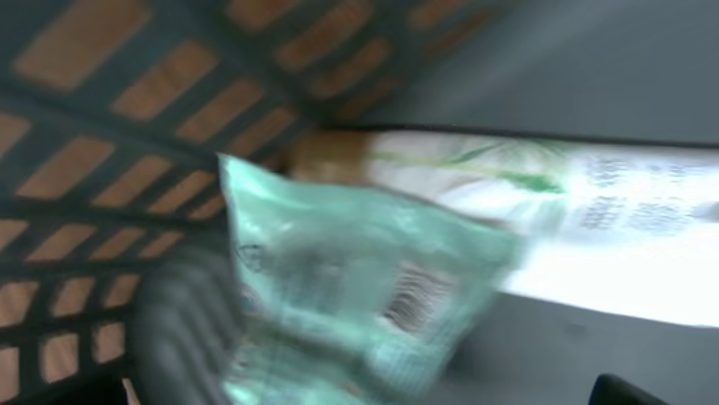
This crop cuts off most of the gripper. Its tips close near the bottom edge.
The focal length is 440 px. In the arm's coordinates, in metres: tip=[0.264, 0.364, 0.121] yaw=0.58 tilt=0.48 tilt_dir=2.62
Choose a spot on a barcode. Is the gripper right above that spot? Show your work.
Barcode: at (424, 288)
Where the gripper would land: (383, 339)
Offset right in the picture ≈ 0.013 m
Offset up in the picture ≈ 0.019 m
Picture right, in the arm's axes = (cos(yaw), sin(yaw)) = (cos(0.58), sin(0.58)) = (0.836, 0.548)
Picture up, in the arm's axes = (-sin(yaw), cos(yaw)) = (-0.548, 0.836)
Move = offset right × picture right + offset up × picture up = 0.013 × (0.836, 0.548) + 0.019 × (-0.548, 0.836) = (0.000, 0.023) m
Goal = tip + move = (0.264, 0.364) + (0.000, 0.023) = (0.264, 0.387) m
Length of the move = √(0.000² + 0.023²) = 0.023 m
Lined up (within 0.02 m)? 0.023 ≥ 0.02, so no
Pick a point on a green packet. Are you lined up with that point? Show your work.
Green packet: at (370, 270)
Where the gripper would land: (383, 339)
Offset right in the picture ≈ -0.004 m
Offset up in the picture ≈ 0.024 m
Picture right, in the arm's axes = (cos(yaw), sin(yaw)) = (cos(0.58), sin(0.58)) = (0.836, 0.548)
Picture up, in the arm's axes = (-sin(yaw), cos(yaw)) = (-0.548, 0.836)
Move = offset right × picture right + offset up × picture up = -0.004 × (0.836, 0.548) + 0.024 × (-0.548, 0.836) = (-0.016, 0.018) m
Goal = tip + move = (0.264, 0.364) + (-0.016, 0.018) = (0.248, 0.382) m
Length of the move = √((-0.016)² + 0.018²) = 0.024 m
Lined up (within 0.02 m)? 0.024 ≥ 0.02, so no
